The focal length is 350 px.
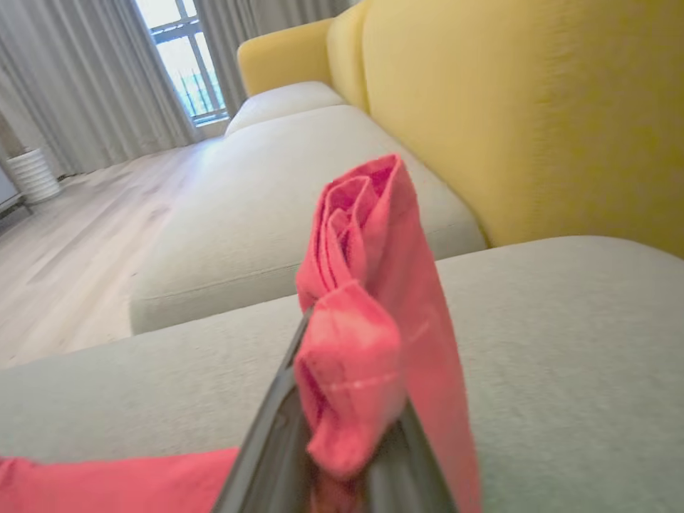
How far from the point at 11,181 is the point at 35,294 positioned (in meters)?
1.538

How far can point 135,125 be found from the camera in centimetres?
320.8

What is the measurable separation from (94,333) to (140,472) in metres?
1.069

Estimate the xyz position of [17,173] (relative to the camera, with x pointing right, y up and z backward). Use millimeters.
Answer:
(-2371, 612, -2487)

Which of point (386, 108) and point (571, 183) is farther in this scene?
point (386, 108)

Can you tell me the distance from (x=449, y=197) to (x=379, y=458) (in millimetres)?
544

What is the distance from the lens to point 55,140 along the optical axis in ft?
10.253

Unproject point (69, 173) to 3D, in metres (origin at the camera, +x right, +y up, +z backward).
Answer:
(-2.580, 0.789, -3.275)

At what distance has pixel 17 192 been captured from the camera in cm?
231.8

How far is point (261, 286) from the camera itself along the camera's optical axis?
19.12 inches

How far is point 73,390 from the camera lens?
29.3 centimetres

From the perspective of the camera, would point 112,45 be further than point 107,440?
Yes

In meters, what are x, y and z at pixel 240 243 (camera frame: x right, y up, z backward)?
(-0.153, 0.020, -0.528)

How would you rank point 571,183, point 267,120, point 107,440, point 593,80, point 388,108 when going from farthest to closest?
point 267,120 > point 388,108 > point 571,183 > point 593,80 > point 107,440

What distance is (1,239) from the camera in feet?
6.821

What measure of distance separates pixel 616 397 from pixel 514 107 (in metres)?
0.354

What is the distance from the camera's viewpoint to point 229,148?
1.093 meters

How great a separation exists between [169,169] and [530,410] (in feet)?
9.511

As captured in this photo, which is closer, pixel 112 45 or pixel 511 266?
pixel 511 266

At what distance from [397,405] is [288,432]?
0.068 ft

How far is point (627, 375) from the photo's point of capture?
0.214 meters

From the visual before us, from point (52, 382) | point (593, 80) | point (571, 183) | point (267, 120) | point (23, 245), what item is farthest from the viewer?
point (23, 245)

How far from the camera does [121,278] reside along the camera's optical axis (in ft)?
4.228
